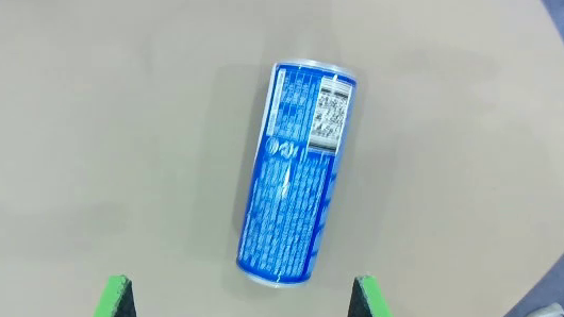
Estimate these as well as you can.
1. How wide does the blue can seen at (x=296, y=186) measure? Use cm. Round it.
Something like 5 cm.
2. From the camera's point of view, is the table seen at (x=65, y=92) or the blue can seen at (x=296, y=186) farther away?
The table is further.
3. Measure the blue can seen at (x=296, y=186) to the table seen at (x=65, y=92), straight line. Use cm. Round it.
Close to 18 cm.
